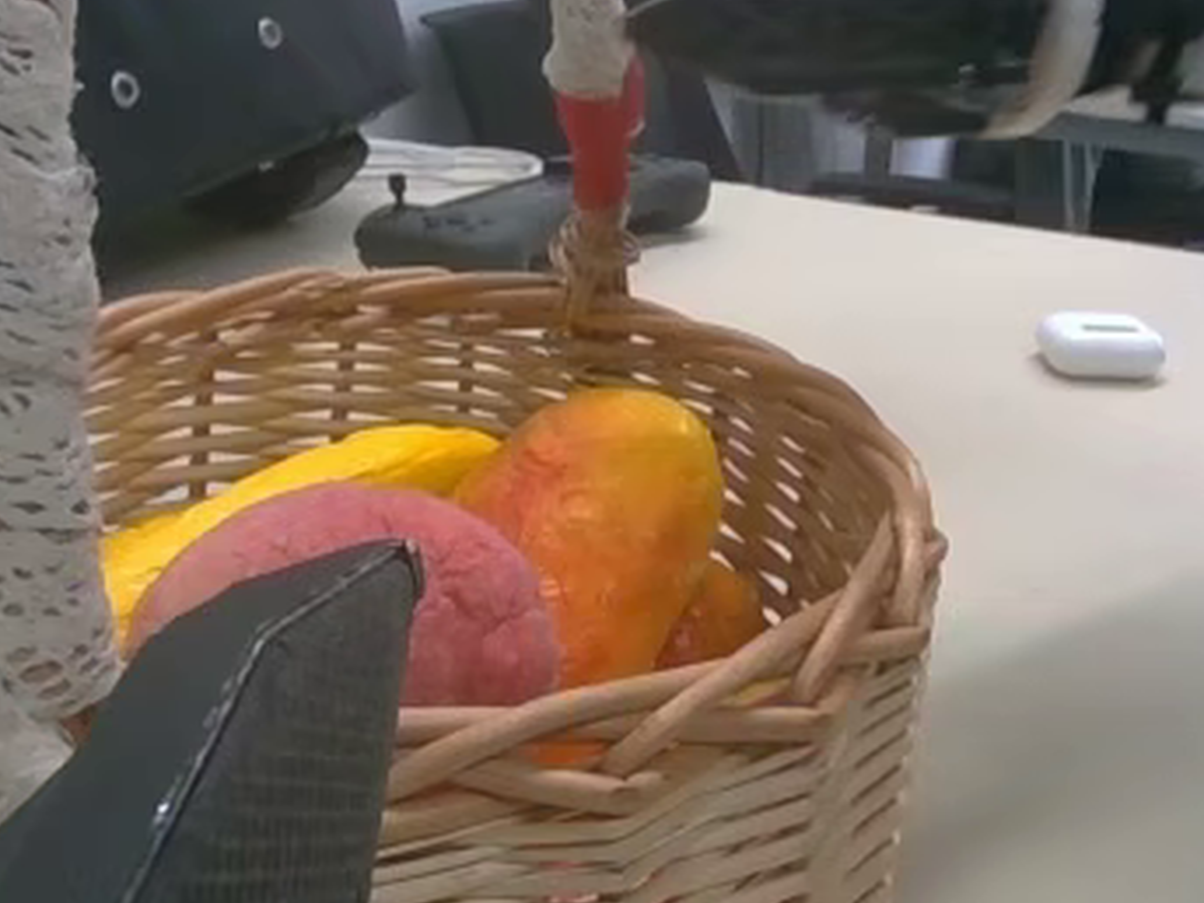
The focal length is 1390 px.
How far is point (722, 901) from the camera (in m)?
0.206
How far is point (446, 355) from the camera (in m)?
0.350
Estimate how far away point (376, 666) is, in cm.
9.2
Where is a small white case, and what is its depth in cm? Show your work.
Position in the image: (1090, 344)
Edge pixels: (1037, 346), (1163, 346)
Apparent span = 1163 - 1037 = 126 px
Real span ≈ 5.5 cm
Depth = focal length * real span / apparent span = 1390 * 5.5 / 126 = 60.7 cm
